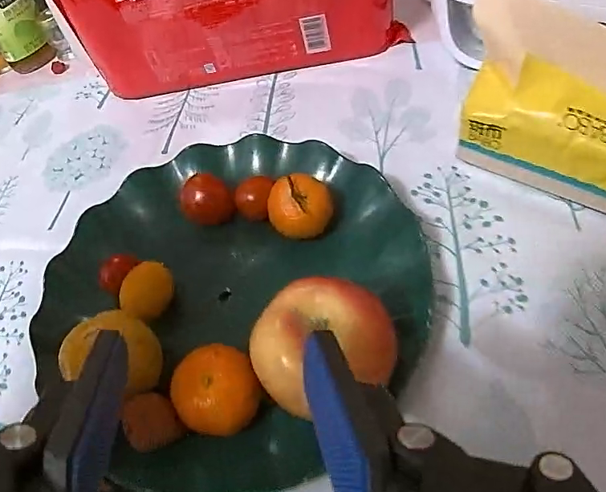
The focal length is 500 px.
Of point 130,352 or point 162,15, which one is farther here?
point 162,15

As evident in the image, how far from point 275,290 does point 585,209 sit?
8.45 inches

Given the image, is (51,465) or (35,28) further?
(35,28)

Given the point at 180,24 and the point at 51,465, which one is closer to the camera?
the point at 51,465

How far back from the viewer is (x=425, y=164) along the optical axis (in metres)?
0.338

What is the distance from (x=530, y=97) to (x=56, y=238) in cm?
35.9

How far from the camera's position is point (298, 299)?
0.724 feet

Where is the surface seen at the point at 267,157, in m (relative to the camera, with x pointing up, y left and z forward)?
(0.061, 0.024, 0.337)

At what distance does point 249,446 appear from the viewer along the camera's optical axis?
23.5 centimetres

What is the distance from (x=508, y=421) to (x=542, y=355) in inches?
1.67

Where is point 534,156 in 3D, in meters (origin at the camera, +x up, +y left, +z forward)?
(0.055, -0.153, 0.290)

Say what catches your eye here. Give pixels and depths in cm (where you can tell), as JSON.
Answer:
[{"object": "large yellow fruit", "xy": [80, 349]}, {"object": "dark green scalloped plate", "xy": [357, 241], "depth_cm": 29.7}, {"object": "small brownish fruit", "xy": [151, 421], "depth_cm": 22.4}, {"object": "apple", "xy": [341, 313], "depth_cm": 21.3}]

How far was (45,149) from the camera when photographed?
16.94 inches

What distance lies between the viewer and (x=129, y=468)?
223mm

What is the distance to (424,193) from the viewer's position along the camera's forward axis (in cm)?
32.3

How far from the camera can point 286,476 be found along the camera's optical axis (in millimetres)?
213

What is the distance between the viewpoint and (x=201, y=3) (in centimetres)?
35.6

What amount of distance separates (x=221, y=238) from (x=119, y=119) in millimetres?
202
